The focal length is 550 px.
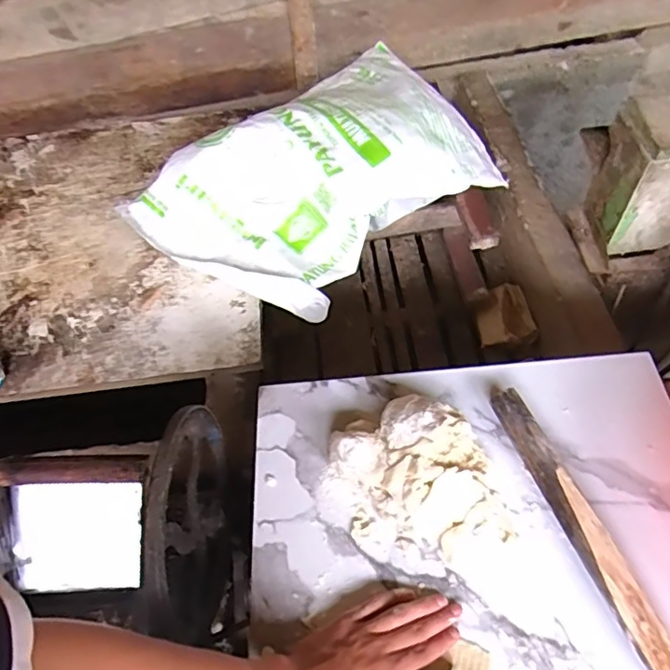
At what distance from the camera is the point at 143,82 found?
127.3 cm

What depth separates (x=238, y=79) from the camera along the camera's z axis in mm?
1374

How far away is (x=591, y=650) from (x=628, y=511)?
14.6 centimetres

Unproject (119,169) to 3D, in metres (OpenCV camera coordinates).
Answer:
(-0.491, -0.378, 1.253)

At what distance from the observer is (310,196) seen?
3.271 ft

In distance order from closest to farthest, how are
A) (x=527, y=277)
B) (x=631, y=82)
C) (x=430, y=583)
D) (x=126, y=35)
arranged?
(x=430, y=583) → (x=527, y=277) → (x=126, y=35) → (x=631, y=82)

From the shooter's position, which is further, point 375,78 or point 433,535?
point 375,78

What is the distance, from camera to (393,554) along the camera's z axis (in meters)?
0.578

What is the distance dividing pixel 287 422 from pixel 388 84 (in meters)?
0.796

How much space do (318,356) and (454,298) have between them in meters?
0.314

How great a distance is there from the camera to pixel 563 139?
1.645 meters

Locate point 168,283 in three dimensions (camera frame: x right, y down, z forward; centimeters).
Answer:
(-32.2, -10.0, 106.1)

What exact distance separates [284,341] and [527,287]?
1.711ft

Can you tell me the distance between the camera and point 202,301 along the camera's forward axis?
3.388 feet

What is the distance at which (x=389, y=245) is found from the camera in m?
1.295

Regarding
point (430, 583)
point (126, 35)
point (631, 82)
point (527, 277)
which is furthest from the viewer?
point (631, 82)

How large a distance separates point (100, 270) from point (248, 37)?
669 millimetres

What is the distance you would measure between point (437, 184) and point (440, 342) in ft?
1.026

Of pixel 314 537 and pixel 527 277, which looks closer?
pixel 314 537

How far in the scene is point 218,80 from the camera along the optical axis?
136.2 cm

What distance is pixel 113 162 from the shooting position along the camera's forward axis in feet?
4.132

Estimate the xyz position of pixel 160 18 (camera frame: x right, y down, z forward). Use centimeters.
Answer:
(-40.3, -73.3, 127.0)

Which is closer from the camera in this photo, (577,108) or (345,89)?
(345,89)
